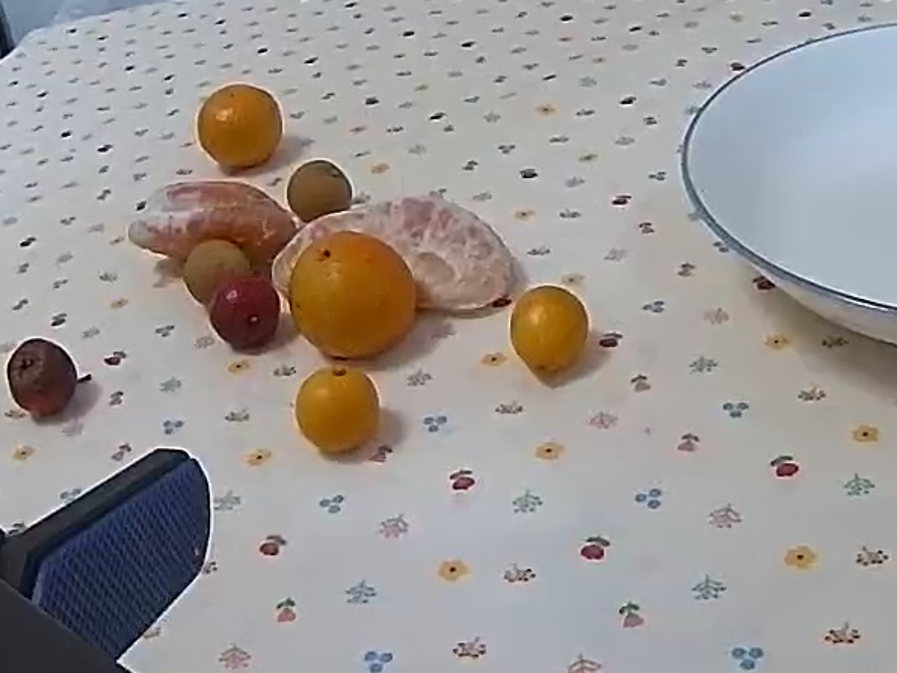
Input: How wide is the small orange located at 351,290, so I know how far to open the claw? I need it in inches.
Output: My estimate is 1.6 inches.
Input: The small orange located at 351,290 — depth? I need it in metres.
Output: Looks like 0.349 metres.
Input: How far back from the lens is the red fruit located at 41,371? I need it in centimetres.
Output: That's 34.6 centimetres.
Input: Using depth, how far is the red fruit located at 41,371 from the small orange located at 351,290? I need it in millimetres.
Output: It's about 112 millimetres.
